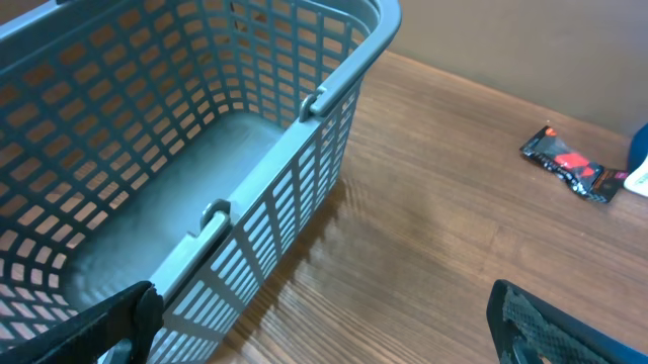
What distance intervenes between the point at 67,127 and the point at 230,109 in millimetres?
234

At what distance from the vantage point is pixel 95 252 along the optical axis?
16.80 inches

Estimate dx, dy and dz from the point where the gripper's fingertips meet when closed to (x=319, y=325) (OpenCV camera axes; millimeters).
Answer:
(-6, 144, 313)

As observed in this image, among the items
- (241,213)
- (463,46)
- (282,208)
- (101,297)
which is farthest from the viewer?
(463,46)

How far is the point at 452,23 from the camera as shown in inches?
23.55

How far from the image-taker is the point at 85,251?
1.388 ft

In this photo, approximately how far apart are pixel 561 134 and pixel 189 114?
0.621m

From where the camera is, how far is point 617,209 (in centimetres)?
48.9

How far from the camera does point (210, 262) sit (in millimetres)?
219

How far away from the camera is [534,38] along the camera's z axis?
546 mm

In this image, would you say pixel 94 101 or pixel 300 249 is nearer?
pixel 94 101

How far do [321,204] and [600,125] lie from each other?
20.86 inches

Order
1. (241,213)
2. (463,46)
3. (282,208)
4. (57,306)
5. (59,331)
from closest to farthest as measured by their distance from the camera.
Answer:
(59,331) < (241,213) < (282,208) < (57,306) < (463,46)

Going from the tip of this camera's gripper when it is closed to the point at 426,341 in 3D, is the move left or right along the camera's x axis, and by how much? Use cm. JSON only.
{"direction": "right", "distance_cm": 12.5}

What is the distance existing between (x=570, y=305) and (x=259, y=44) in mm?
524

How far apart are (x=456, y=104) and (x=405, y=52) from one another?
16.9cm

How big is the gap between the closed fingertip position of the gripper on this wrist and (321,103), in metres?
0.152

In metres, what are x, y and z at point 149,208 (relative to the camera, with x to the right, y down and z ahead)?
(-0.246, 0.037, 0.459)

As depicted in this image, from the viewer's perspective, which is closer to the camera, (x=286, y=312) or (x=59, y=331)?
(x=59, y=331)

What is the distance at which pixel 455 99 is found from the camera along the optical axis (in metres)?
0.619

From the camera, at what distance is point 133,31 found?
367 mm

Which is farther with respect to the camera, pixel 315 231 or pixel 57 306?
pixel 315 231

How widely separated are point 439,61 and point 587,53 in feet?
0.787

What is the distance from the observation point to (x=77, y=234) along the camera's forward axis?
41.8cm

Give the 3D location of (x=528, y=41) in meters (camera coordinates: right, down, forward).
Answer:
(0.347, -0.240, 0.554)

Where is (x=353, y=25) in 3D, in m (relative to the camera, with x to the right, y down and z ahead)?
(0.029, -0.159, 0.330)

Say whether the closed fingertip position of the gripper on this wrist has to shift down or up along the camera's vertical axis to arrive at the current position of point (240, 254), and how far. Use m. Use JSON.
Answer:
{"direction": "down", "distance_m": 0.024}
